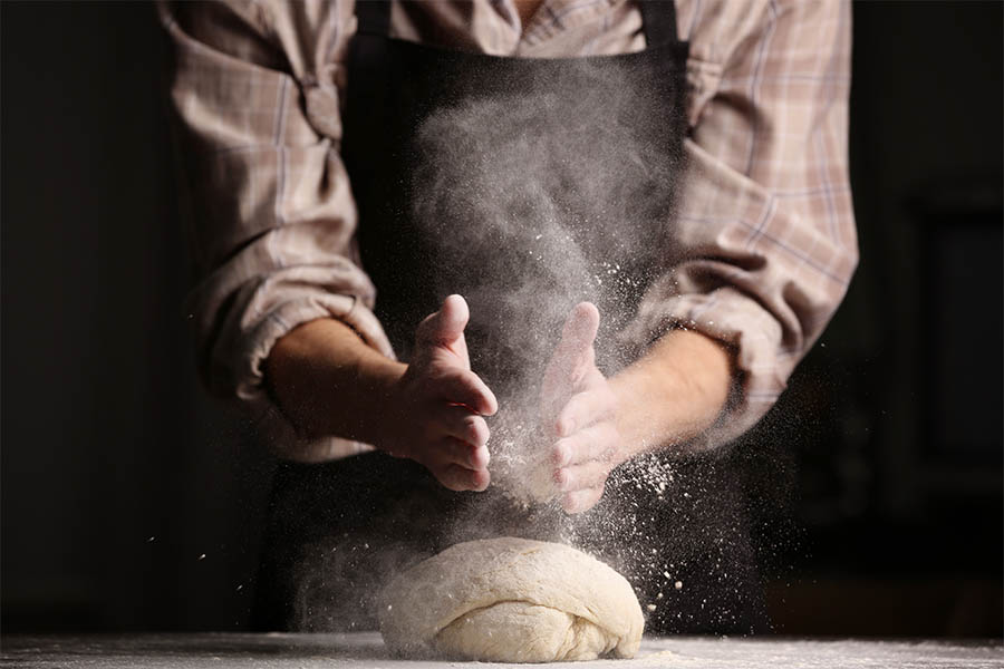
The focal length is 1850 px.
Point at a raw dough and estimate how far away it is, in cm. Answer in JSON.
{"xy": [512, 606], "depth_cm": 132.5}
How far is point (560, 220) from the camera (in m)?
1.570
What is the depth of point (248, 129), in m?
1.646
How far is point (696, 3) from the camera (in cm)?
167.1
